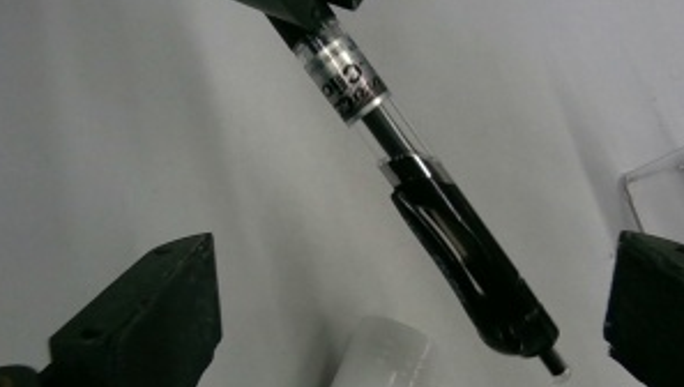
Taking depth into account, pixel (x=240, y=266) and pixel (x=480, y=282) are 7.7 cm apart.
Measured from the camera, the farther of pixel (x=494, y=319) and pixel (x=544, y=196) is pixel (x=544, y=196).
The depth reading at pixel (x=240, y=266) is 15.3 cm.
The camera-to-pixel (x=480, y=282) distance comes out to 10.4 cm.
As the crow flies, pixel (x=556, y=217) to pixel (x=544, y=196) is 1.0 cm.
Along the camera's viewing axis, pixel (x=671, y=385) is 7.4 cm out.
